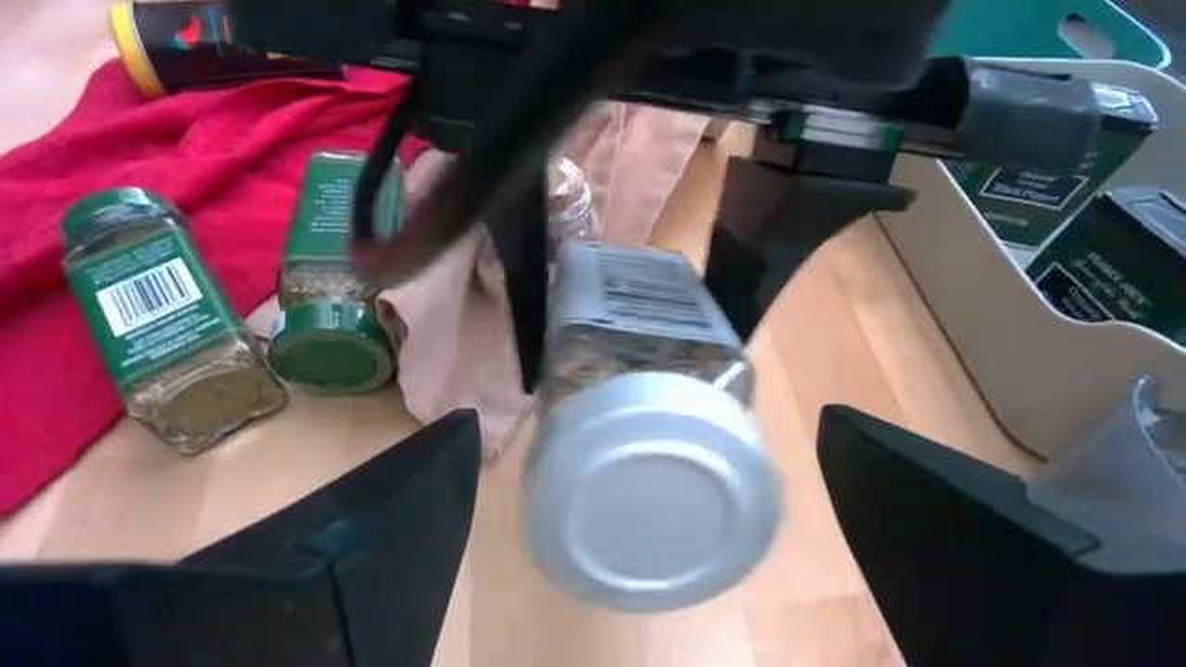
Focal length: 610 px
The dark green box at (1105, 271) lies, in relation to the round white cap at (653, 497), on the right side of it in the image.
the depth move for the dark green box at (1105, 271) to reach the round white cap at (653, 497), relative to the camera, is closer
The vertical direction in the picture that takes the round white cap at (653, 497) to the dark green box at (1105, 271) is up.
